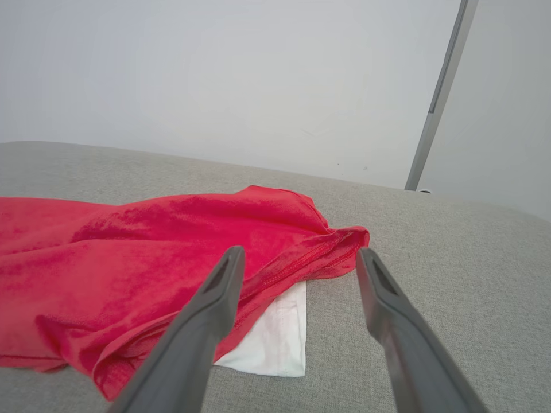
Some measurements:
Out of the spot at pixel 361,86 and the spot at pixel 267,210, which is closer in? -> It's the spot at pixel 267,210.
Does the gap between the lens and the spot at pixel 291,362 exceed 6 inches? Write 1 for yes and 0 for no. -> 1
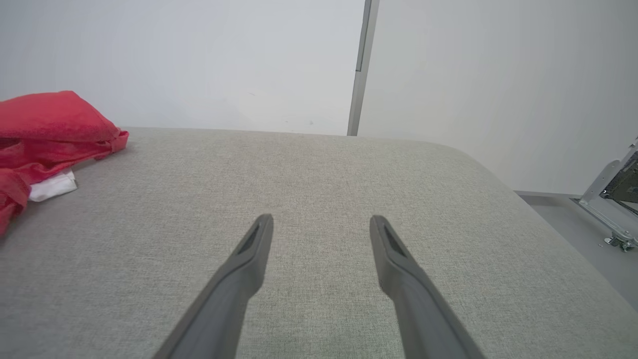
Out of the garment located at 45,129 and the spot at pixel 209,321, which is closer in? -> It's the spot at pixel 209,321.
Does the gap between the lens and the spot at pixel 161,86 exceed 60 inches? Write 1 for yes and 0 for no. -> 0
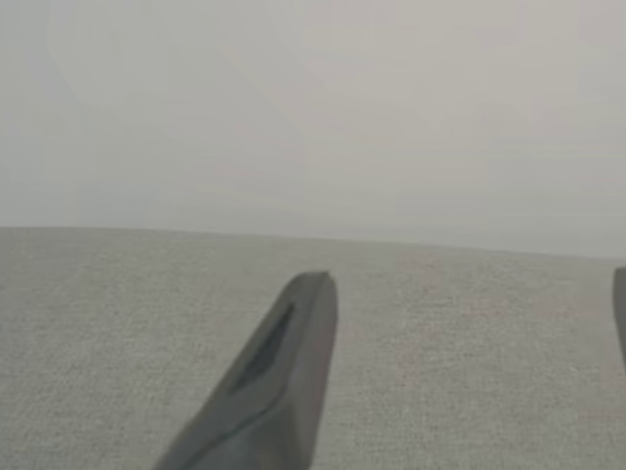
Out of the spot at pixel 480,374 and the spot at pixel 180,97, which is closer in? -> It's the spot at pixel 480,374.
Does the gap between the lens and the spot at pixel 347,447 exceed 17 inches? Write 1 for yes and 0 for no. -> 0
